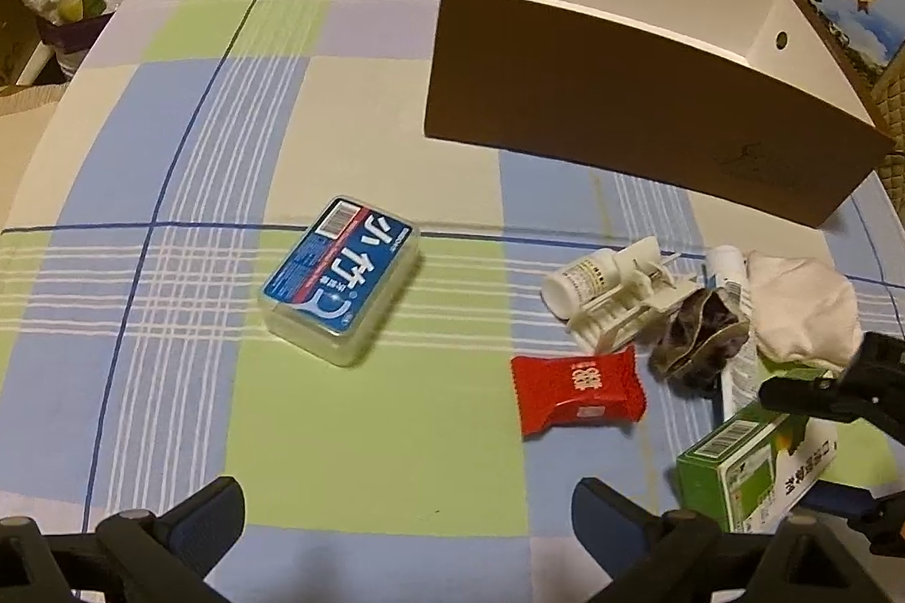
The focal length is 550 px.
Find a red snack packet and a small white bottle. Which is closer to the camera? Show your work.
Red snack packet: pixel (579, 393), depth: about 26.1 cm
Small white bottle: pixel (586, 278), depth: about 29.2 cm
Depths: 26.1 < 29.2
Answer: red snack packet
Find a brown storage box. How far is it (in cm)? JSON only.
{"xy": [646, 97], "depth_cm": 29.5}
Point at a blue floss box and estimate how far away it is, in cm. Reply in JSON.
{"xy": [343, 282], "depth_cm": 27.2}
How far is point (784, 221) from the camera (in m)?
0.36
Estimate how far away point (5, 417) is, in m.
0.25
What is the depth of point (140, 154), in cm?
33.6
